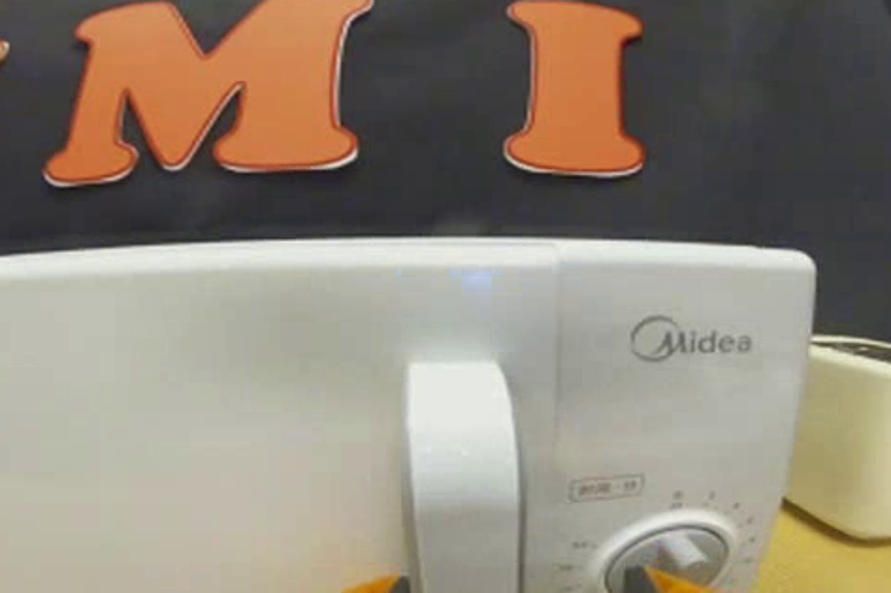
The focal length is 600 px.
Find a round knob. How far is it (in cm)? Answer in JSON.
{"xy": [677, 558], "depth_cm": 14.4}
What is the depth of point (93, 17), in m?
0.497
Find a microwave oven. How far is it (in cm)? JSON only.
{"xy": [266, 469], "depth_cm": 13.0}
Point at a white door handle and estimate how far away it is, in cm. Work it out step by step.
Position in the image: (466, 544)
Edge pixels: (407, 548), (520, 548)
Apparent size = 520 − 407 = 113 px
Actual size ≈ 2.3 cm
Depth = focal length × actual size / apparent size = 600 × 2.3 / 113 = 12.2 cm
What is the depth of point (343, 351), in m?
0.126
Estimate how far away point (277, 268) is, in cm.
11.9
